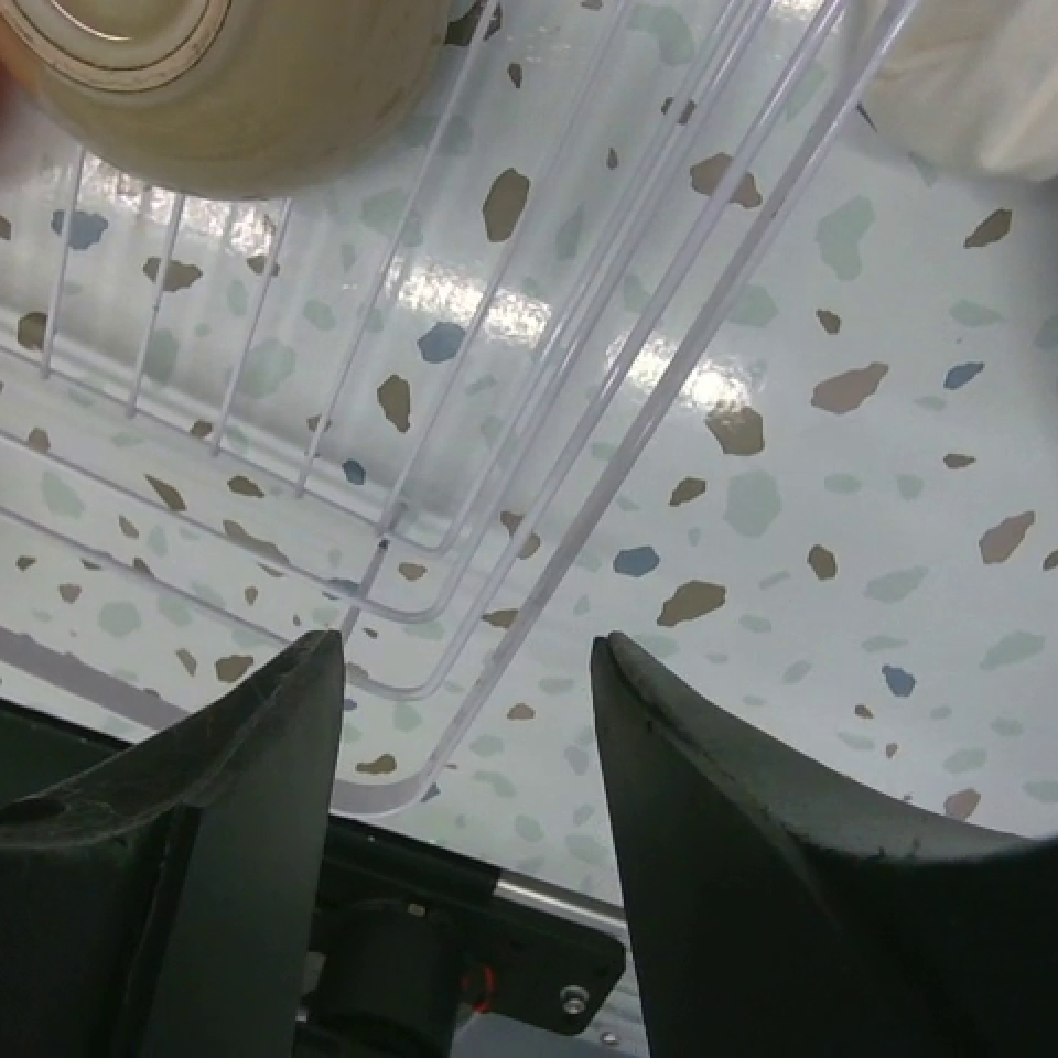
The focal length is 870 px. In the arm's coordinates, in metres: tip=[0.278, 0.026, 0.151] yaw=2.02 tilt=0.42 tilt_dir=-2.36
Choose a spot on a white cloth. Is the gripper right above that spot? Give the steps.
White cloth: pixel (1023, 89)
Where the gripper would land: (532, 389)
Gap right in the picture: about 0.100 m
Gap up in the picture: about 0.086 m
Picture right, in the arm's axes = (cos(yaw), sin(yaw)) = (cos(2.02), sin(2.02)) = (-0.434, 0.901)
Picture up, in the arm's axes = (-sin(yaw), cos(yaw)) = (-0.901, -0.434)
Move = gap right * picture right + gap up * picture up = 0.100 * (-0.434, 0.901) + 0.086 * (-0.901, -0.434) = (-0.121, 0.053) m
Target = tip + move = (0.278, 0.026) + (-0.121, 0.053) = (0.157, 0.079) m
Distance to move = sqrt((-0.121)^2 + 0.053^2) = 0.132 m
Lined up (within 0.02 m)? 0.132 >= 0.02, so no
